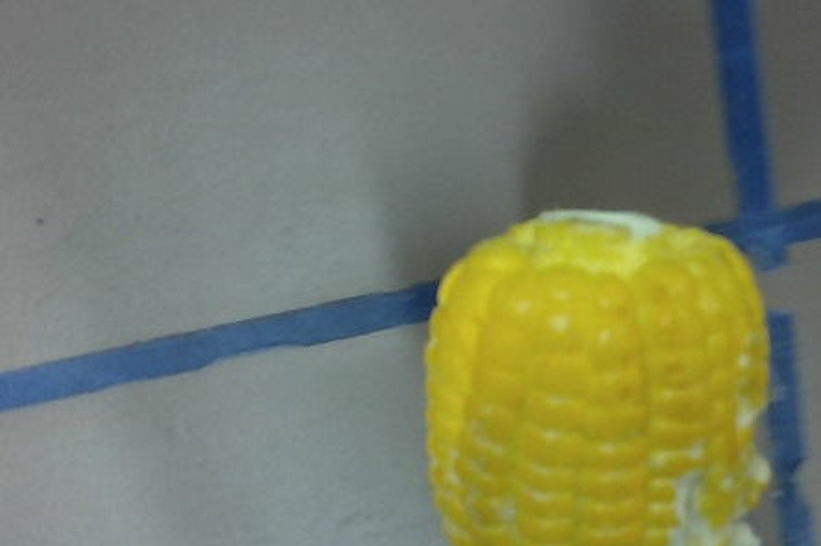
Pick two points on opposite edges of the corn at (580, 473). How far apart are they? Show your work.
Real span ≈ 5.5 cm
Opposite edges: (428, 476), (769, 471)
Apparent span = √((769 − 428)² + (476 − 471)²) = 341 px
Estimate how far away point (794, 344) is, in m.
0.222
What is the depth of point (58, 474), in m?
0.226
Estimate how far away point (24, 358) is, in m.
0.216
